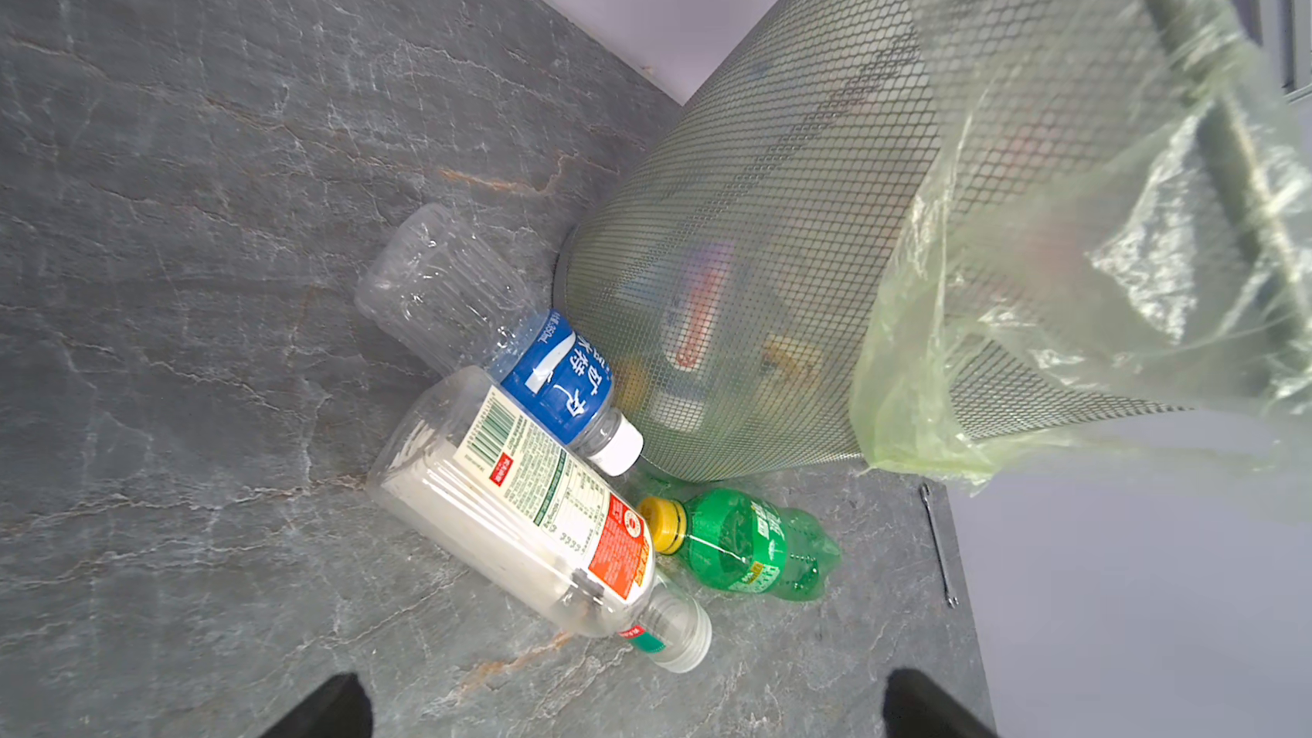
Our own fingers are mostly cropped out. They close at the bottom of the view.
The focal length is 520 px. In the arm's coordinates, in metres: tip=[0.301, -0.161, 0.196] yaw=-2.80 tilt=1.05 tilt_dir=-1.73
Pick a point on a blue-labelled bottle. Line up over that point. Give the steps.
Blue-labelled bottle: pixel (443, 294)
Where the gripper would land: (344, 671)
Error right in the image ≈ -0.001 m
Error up in the image ≈ 0.146 m
Image right, in the arm's axes = (cos(yaw), sin(yaw)) = (cos(-2.80), sin(-2.80)) = (-0.942, -0.335)
Image up, in the arm's axes = (-sin(yaw), cos(yaw)) = (0.335, -0.942)
Move = error right * image right + error up * image up = -0.001 * (-0.942, -0.335) + 0.146 * (0.335, -0.942) = (0.050, -0.137) m
Goal = tip + move = (0.301, -0.161) + (0.050, -0.137) = (0.351, -0.298) m
Distance to move = sqrt(0.050^2 + (-0.137)^2) = 0.146 m
Already lined up (within 0.02 m)? 0.146 >= 0.02, so no
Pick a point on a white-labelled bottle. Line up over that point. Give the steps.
White-labelled bottle: pixel (474, 475)
Where the gripper would land: (344, 671)
Error right in the image ≈ 0.017 m
Error up in the image ≈ 0.067 m
Image right, in the arm's axes = (cos(yaw), sin(yaw)) = (cos(-2.80), sin(-2.80)) = (-0.942, -0.335)
Image up, in the arm's axes = (-sin(yaw), cos(yaw)) = (0.335, -0.942)
Move = error right * image right + error up * image up = 0.017 * (-0.942, -0.335) + 0.067 * (0.335, -0.942) = (0.006, -0.069) m
Goal = tip + move = (0.301, -0.161) + (0.006, -0.069) = (0.307, -0.230) m
Distance to move = sqrt(0.006^2 + (-0.069)^2) = 0.069 m
Already lined up (within 0.02 m)? 0.069 >= 0.02, so no
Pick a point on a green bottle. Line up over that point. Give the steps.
Green bottle: pixel (752, 545)
Where the gripper would land: (344, 671)
Error right in the image ≈ 0.208 m
Error up in the image ≈ 0.063 m
Image right, in the arm's axes = (cos(yaw), sin(yaw)) = (cos(-2.80), sin(-2.80)) = (-0.942, -0.335)
Image up, in the arm's axes = (-sin(yaw), cos(yaw)) = (0.335, -0.942)
Move = error right * image right + error up * image up = 0.208 * (-0.942, -0.335) + 0.063 * (0.335, -0.942) = (-0.175, -0.129) m
Goal = tip + move = (0.301, -0.161) + (-0.175, -0.129) = (0.126, -0.290) m
Distance to move = sqrt((-0.175)^2 + (-0.129)^2) = 0.217 m
Already lined up (within 0.02 m)? 0.217 >= 0.02, so no
